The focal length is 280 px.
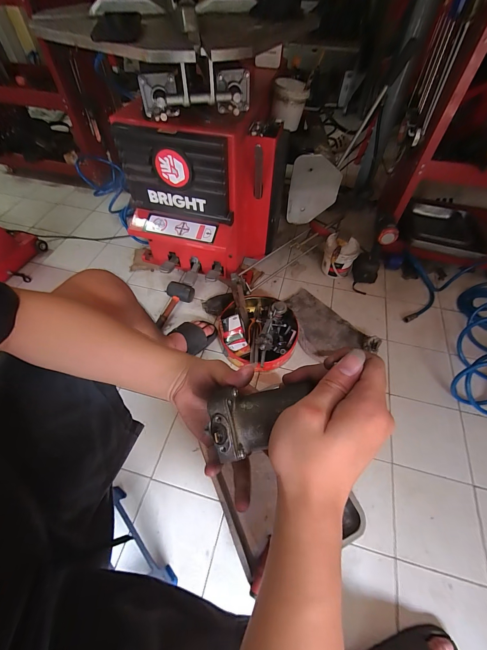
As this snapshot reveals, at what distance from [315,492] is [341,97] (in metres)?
2.801

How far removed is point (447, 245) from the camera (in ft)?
3.293

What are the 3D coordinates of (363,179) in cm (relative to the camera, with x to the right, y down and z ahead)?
(58.4, -70.7, 135.2)

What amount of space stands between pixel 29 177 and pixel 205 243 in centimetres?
132.6

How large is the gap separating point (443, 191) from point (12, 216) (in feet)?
6.875

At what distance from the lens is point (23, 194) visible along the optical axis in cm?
146.0

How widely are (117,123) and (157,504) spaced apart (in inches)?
38.61

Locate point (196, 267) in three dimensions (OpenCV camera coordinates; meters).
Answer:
(-0.183, -0.225, 1.082)

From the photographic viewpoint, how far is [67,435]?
0.369 m

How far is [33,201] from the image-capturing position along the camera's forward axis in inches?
55.59

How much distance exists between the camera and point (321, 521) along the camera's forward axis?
0.590 ft

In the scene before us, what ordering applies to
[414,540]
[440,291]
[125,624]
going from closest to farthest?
[125,624], [414,540], [440,291]

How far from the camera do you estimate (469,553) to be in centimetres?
63.2

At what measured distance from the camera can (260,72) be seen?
1.044 meters

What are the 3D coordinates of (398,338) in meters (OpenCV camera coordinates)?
(0.532, 0.048, 0.956)

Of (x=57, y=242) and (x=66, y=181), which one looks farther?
(x=66, y=181)

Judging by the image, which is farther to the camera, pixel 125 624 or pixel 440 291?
pixel 440 291

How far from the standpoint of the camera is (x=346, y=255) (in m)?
1.032

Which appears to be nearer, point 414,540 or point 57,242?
point 414,540

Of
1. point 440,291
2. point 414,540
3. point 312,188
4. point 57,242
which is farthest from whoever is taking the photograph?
point 57,242

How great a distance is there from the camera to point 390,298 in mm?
1064

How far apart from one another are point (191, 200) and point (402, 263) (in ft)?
2.870

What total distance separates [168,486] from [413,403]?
72.4 centimetres
